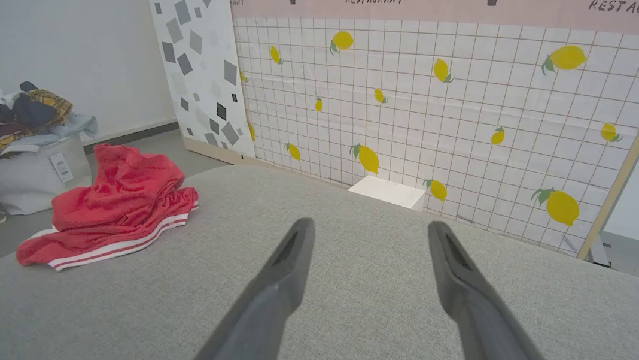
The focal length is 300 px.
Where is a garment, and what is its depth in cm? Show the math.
Pixel: (115, 208)
Edge pixels: (73, 266), (165, 156)
Span in pixels = √((165 - 73)² + (266 - 156)²) = 143 px
Physical span ≈ 15.8 cm
Depth = focal length × physical span / span in pixels = 300 × 15.8 / 143 = 33.1 cm
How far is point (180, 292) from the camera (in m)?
0.289
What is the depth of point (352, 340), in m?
0.247
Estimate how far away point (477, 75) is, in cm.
75.5
